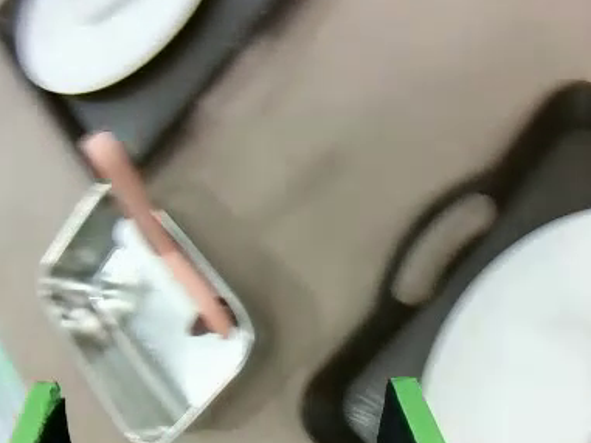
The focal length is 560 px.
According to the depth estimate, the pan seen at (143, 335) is 17.1 inches from the camera.
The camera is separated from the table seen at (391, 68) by 15.8 inches.
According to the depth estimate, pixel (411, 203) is 14.6 inches from the camera.
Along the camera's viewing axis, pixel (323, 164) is 16.0 inches out.
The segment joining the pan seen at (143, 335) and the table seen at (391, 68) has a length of 11.1 inches.
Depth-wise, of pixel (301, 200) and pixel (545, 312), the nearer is pixel (545, 312).
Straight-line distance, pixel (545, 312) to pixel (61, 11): 22.2 inches.
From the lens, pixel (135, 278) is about 17.7 inches away.
